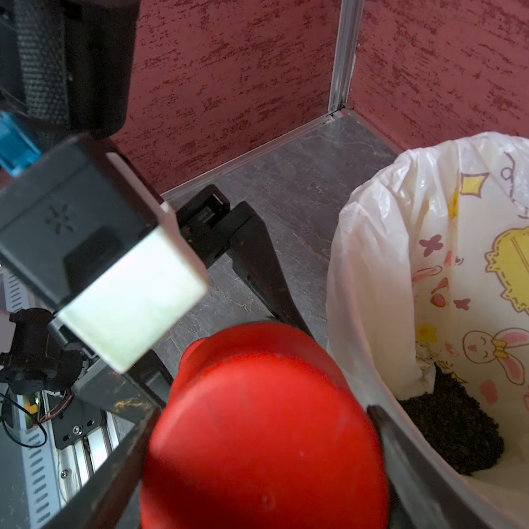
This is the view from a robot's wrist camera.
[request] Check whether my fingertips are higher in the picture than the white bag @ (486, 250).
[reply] no
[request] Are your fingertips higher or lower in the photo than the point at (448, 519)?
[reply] higher
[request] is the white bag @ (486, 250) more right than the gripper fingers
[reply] yes
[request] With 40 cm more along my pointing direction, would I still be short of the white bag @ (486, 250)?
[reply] no
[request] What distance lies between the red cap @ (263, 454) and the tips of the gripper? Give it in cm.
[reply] 2.7
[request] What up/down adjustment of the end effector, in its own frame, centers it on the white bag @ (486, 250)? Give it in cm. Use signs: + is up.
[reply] -2.7
